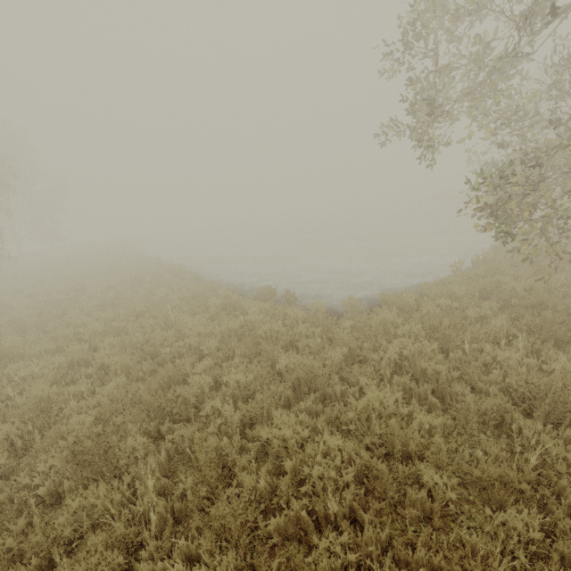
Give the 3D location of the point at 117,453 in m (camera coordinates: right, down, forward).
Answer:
(-2.19, 2.19, 3.71)

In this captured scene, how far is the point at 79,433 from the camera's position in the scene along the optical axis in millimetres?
4090

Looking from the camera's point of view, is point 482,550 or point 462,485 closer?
point 482,550

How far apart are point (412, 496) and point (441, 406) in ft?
5.76

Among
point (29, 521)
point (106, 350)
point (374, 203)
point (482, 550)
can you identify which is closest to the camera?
point (482, 550)

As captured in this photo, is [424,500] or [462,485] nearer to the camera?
[424,500]

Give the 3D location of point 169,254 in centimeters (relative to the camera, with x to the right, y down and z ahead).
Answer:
(-976, -260, 2412)

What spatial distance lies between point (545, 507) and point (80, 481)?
5166 millimetres

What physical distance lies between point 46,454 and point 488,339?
783 centimetres

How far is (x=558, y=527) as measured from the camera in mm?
2607

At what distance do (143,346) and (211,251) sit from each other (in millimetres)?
17239

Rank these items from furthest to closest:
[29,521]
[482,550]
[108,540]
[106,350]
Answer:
[106,350]
[29,521]
[108,540]
[482,550]

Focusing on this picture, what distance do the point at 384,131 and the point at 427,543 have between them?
32.1 feet

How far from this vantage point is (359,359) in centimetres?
541

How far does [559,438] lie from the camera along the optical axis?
3389 millimetres

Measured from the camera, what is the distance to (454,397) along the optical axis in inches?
170

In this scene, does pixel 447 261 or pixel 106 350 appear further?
pixel 447 261

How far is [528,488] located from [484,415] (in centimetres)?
158

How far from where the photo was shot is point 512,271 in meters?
8.36

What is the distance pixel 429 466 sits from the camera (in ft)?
10.4

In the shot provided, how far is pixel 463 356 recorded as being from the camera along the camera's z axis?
5438 millimetres

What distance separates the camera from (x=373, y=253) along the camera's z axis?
16.1m
